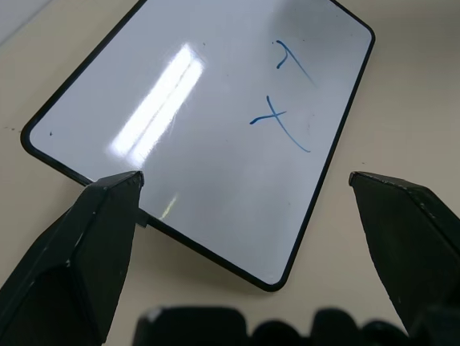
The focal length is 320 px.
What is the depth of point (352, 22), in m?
0.310
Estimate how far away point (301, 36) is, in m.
0.278
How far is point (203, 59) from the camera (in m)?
0.234
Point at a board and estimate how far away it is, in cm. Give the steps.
Pixel: (219, 89)
Edges: (111, 32), (329, 161)
Apparent size = √((329 − 111)² + (161 − 32)²) = 253 px
Physical size ≈ 18.7 cm
Depth = focal length × physical size ÷ apparent size = 320 × 18.7 ÷ 253 = 23.7 cm
